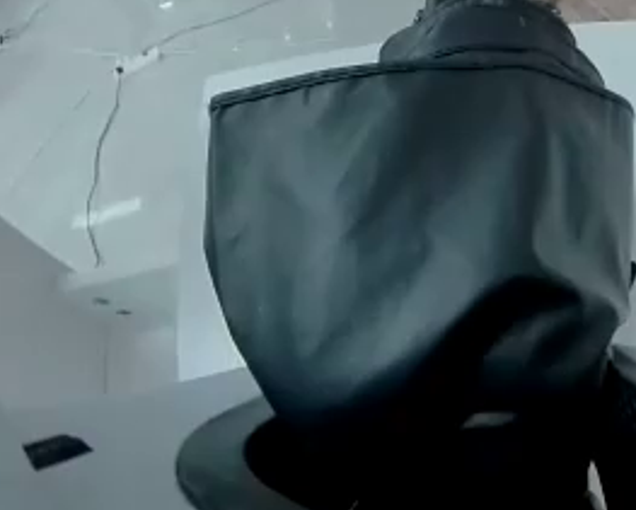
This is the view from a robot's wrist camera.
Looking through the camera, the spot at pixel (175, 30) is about 1674 mm away.
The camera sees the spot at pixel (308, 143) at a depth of 68 mm.
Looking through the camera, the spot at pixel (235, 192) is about 78 mm away.
